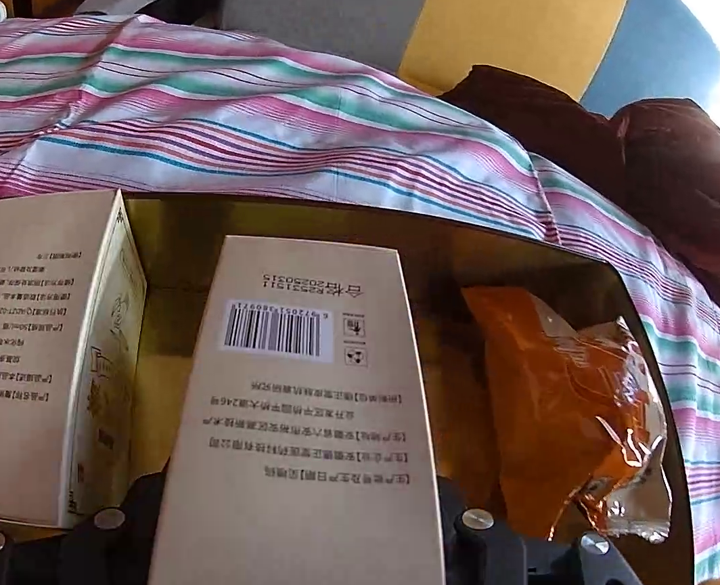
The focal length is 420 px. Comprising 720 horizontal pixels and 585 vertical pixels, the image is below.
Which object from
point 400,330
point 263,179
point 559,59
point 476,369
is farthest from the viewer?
point 559,59

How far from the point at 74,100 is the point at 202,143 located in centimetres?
10.0

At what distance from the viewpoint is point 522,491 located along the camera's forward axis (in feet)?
0.405

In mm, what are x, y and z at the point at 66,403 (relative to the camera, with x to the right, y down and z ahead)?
(-61, 23, 68)

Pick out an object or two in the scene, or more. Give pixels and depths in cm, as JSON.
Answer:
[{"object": "orange snack bag", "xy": [564, 397], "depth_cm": 11.8}, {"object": "shiny gold tray", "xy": [369, 214], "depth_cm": 13.7}, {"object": "barcode", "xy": [277, 330], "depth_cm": 8.8}]

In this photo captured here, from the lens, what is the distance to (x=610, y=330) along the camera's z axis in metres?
0.131

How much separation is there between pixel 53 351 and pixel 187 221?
0.064 m

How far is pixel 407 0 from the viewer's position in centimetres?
64.1

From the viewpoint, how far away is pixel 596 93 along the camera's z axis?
716 millimetres

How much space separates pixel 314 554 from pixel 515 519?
0.311ft

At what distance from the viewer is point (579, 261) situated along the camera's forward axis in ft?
0.557

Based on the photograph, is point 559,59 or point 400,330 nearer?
point 400,330

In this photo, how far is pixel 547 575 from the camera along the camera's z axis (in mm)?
62

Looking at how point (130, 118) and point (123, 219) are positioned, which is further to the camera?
point (130, 118)

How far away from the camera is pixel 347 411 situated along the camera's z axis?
7.9 centimetres

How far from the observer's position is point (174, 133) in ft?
0.622

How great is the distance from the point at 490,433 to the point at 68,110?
27.9 centimetres

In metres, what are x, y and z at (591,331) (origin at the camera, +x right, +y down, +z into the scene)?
(0.083, 0.012, 0.132)
